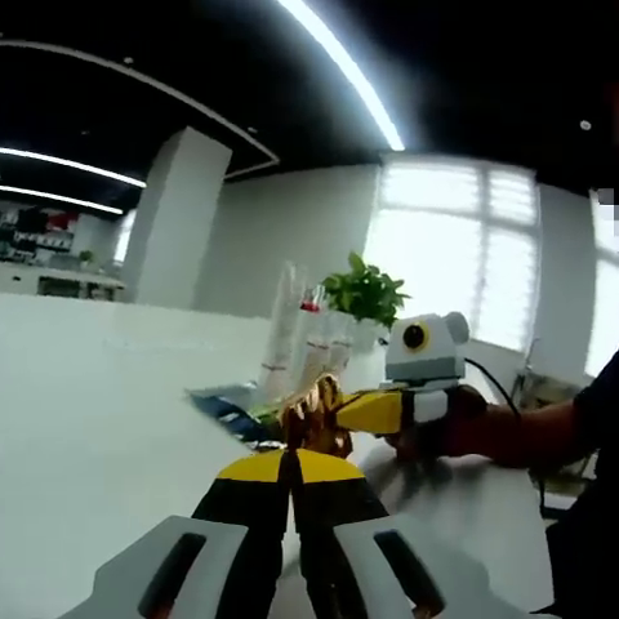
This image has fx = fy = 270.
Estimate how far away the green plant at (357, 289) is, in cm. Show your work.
Actual size ≈ 30.3 cm
Edges: (332, 274), (396, 312)
Size in pixels = √((396 - 332)² + (312 - 274)²) = 74 px
Distance from the camera = focal length · actual size / size in pixels = 270 · 30.3 / 74 = 110.6 cm
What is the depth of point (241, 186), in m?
3.652
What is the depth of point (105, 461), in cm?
14.2
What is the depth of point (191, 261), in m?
2.729
